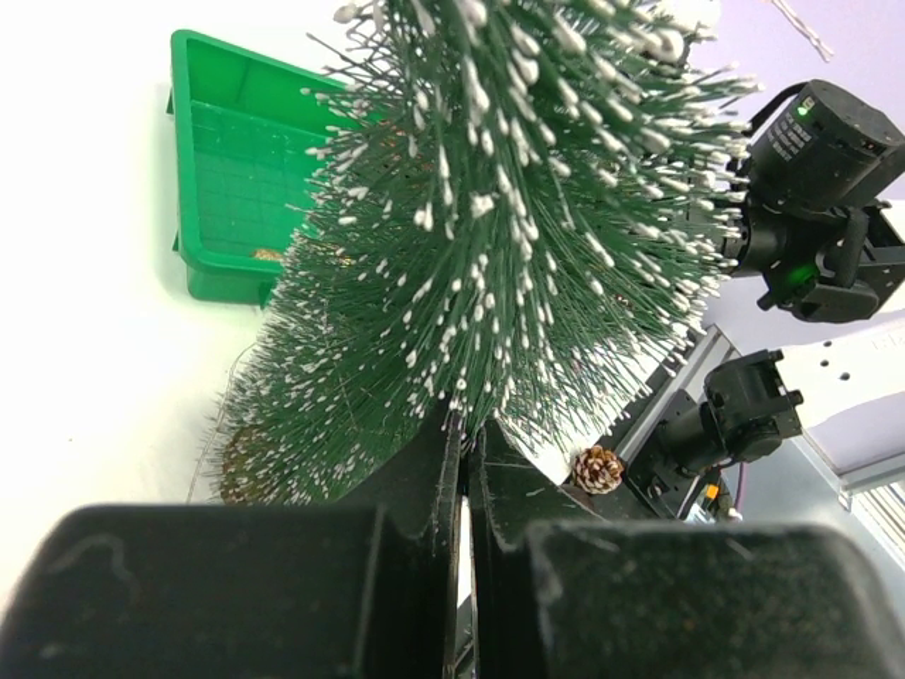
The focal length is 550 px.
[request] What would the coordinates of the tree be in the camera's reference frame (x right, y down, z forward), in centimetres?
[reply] 1.1, -2.2, 9.8
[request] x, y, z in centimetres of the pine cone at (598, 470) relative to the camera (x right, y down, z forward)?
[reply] 13.0, 12.1, 51.6
